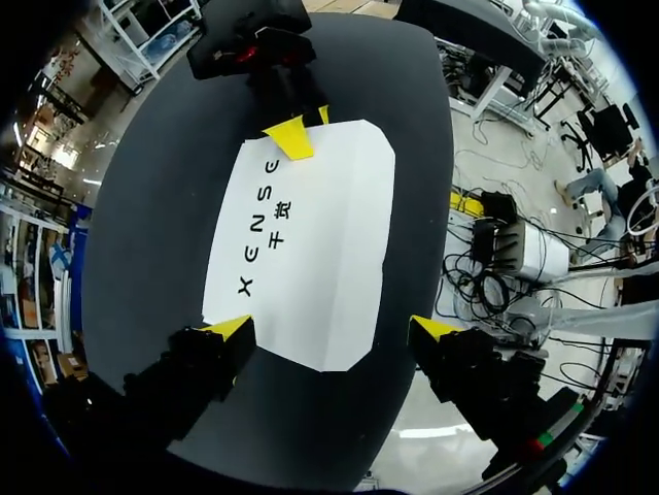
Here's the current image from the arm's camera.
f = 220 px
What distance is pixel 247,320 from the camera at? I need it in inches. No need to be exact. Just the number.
4
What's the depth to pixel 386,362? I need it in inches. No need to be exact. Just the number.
8
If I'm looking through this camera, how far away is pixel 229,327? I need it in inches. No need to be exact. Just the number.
3
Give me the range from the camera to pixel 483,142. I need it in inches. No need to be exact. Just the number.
41
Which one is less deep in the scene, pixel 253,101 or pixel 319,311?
pixel 319,311
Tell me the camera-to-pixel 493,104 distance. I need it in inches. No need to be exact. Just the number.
38
